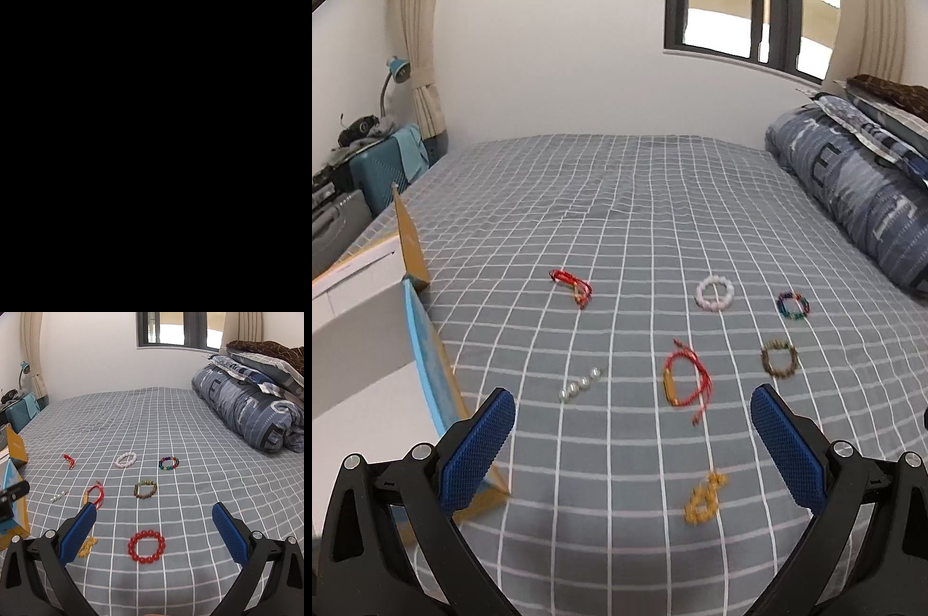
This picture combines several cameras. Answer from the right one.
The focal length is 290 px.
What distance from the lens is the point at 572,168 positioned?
2.780ft

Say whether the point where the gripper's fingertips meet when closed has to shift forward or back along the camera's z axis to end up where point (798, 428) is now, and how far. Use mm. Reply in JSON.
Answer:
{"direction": "back", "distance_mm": 56}

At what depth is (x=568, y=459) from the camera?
0.828 feet

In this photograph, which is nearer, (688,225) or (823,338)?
(823,338)

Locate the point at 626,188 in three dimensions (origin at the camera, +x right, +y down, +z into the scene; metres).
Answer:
(0.014, -0.323, 0.749)

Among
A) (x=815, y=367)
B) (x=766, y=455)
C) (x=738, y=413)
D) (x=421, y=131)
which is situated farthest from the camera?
(x=421, y=131)

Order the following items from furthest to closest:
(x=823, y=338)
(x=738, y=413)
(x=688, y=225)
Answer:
(x=688, y=225) → (x=823, y=338) → (x=738, y=413)

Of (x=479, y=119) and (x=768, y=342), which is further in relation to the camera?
(x=479, y=119)

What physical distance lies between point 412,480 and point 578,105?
1238mm

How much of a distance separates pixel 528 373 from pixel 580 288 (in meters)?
0.16

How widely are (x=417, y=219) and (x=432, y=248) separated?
0.23 meters

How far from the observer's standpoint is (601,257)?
50.7cm

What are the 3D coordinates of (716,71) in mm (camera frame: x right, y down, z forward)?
(355, -920, 802)

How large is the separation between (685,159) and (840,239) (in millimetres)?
567

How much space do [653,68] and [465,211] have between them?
0.85m

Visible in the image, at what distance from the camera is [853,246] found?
600mm

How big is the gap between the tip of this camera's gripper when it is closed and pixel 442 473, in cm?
9.0

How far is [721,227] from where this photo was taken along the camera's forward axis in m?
0.62

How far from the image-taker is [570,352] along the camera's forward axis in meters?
0.35

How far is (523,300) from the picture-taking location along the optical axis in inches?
16.36

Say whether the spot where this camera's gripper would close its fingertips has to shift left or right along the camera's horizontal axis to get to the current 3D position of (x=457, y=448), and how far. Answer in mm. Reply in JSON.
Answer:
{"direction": "left", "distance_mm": 55}

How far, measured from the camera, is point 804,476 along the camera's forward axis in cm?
6.1

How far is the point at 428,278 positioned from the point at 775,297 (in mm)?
601

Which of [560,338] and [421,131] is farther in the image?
[421,131]

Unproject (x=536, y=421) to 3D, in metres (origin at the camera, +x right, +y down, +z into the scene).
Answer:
(-0.089, 0.117, 0.280)

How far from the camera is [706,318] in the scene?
1.286 feet

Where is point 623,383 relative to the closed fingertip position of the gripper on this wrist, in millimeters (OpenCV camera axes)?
(-2, 47, 185)
